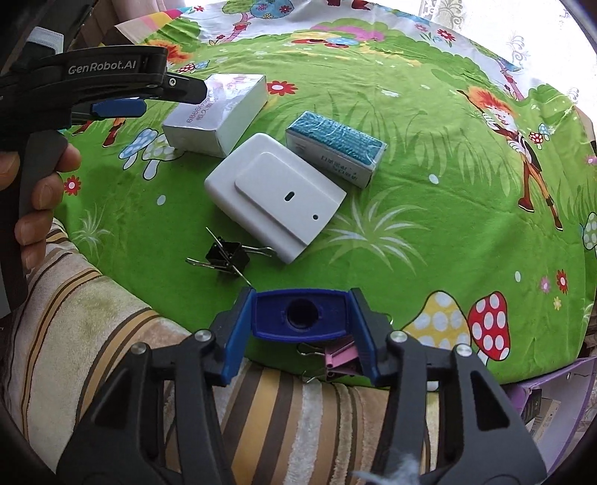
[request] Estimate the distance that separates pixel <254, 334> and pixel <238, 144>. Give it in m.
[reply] It comes to 0.157m.
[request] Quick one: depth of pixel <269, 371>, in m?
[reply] Close to 0.116m.
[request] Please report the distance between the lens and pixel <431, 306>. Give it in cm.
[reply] Maybe 13.0cm.
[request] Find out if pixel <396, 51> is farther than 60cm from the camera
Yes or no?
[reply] No
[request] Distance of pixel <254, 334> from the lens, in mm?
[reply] 104mm or so.
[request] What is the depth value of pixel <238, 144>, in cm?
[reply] Approximately 18.7cm.
